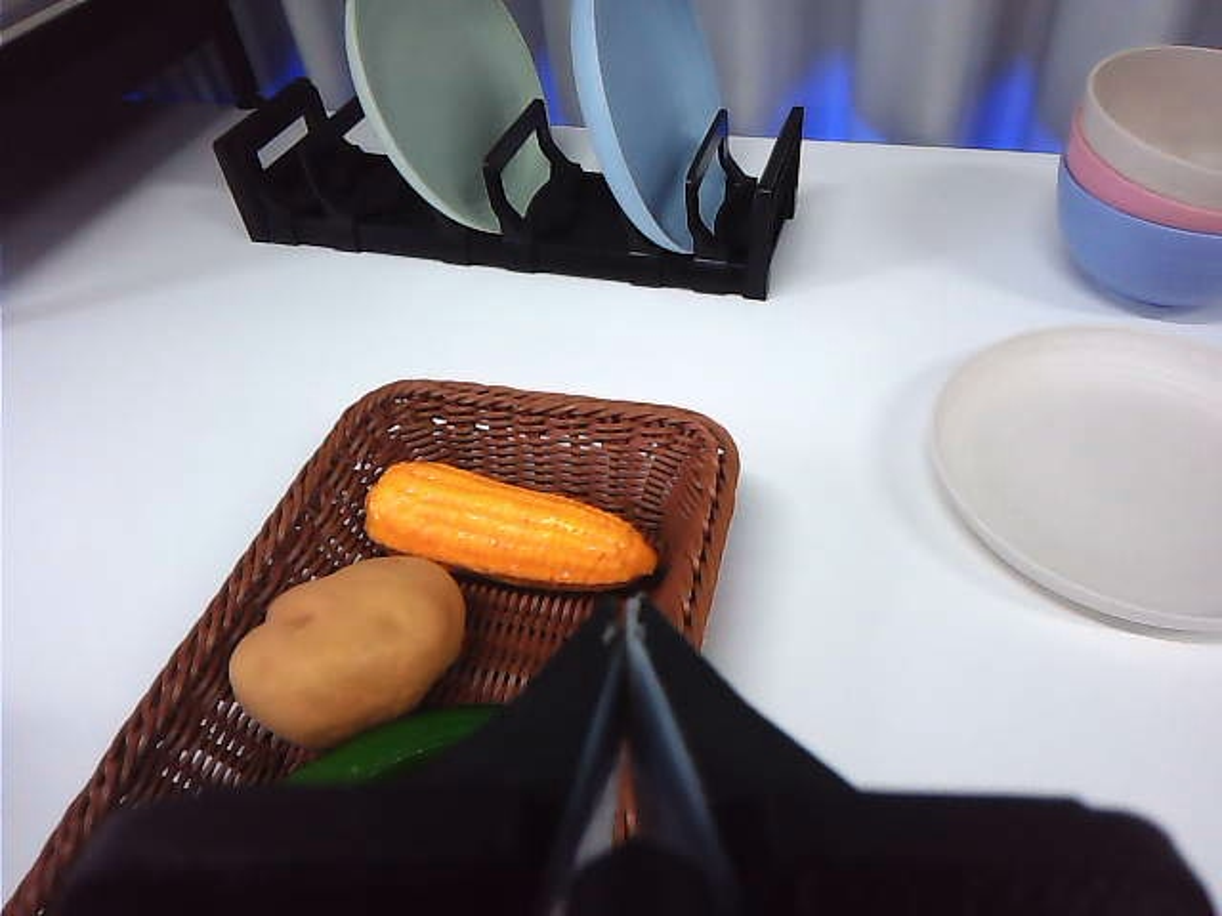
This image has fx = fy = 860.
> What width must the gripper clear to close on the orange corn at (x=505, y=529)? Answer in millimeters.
42mm
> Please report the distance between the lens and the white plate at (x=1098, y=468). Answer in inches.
17.5in
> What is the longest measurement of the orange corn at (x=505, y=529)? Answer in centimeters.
13.4cm
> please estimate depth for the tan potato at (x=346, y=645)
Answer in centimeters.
31.5cm
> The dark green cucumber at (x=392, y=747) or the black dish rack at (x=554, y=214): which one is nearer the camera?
The dark green cucumber
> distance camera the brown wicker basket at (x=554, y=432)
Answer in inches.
16.5in
